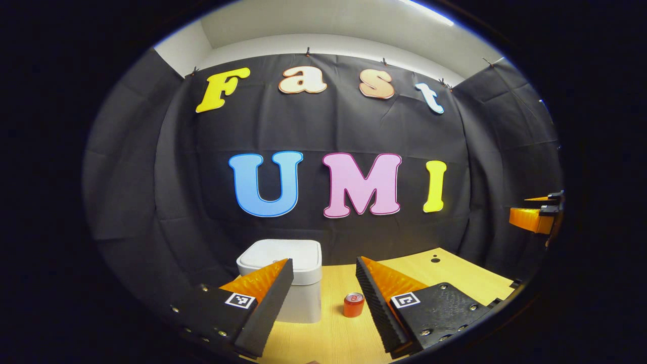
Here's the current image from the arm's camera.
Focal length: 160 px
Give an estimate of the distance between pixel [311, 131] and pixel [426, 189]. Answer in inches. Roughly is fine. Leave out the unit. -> 25
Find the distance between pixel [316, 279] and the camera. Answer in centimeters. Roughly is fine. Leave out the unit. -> 32
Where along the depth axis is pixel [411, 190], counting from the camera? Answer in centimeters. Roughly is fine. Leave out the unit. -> 70
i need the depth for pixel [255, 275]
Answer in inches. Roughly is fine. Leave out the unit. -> 4
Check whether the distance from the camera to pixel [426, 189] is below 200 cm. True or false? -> true
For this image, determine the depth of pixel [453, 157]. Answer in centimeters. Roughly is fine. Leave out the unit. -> 69
